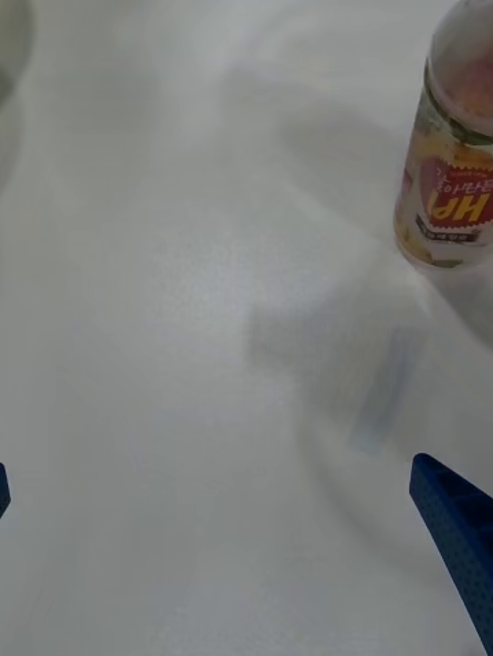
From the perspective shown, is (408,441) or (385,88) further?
(385,88)

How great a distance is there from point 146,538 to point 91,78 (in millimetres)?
361

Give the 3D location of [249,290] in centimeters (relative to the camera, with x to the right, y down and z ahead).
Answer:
(0.2, -2.5, 36.4)

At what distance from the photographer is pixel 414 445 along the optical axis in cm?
32.1

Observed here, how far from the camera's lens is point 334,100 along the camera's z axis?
0.397 metres

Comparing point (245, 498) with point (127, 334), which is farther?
point (127, 334)

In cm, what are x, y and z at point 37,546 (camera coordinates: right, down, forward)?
(-13.2, 13.9, 33.5)

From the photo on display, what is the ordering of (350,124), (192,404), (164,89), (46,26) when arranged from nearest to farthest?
(192,404), (350,124), (164,89), (46,26)

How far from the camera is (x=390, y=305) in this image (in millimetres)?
347

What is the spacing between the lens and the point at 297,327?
352 mm

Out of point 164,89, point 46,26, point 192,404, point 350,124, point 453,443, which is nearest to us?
point 453,443

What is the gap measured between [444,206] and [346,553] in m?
0.196

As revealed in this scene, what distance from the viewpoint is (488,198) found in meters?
0.263

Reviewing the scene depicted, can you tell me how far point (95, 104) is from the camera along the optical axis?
431 millimetres

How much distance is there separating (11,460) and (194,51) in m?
0.343

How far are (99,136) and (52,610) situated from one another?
0.339 metres

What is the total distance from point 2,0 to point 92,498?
0.457m

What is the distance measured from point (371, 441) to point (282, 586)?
0.098 metres

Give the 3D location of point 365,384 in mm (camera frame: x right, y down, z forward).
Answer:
(73, 35, 335)

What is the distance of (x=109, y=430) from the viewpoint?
0.350 metres

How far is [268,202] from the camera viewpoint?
38.1 centimetres

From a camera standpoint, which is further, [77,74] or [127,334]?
[77,74]

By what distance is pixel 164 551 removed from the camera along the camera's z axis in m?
0.323
